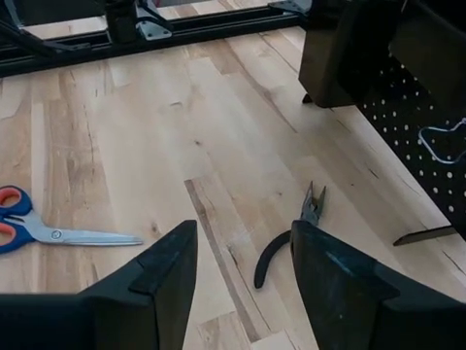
In this picture, the orange-handled scissors is left of the gripper or right?
=> left
How far forward is the orange-handled scissors, measured from the fingertips along where the gripper points? Answer in meters.
=> 0.204
